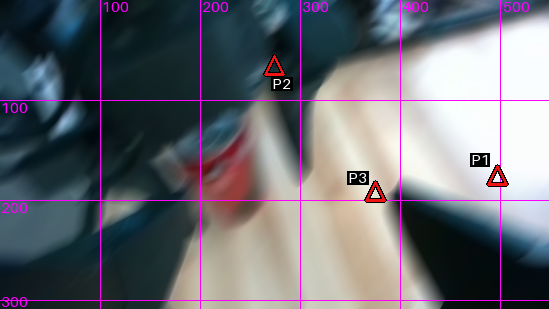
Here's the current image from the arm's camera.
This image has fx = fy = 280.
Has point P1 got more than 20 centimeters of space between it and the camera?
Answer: Yes
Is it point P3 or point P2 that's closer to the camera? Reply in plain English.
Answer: Point P2 is in front.
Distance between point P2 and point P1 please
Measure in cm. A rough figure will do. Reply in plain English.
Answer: About 27 centimeters, straight-line.
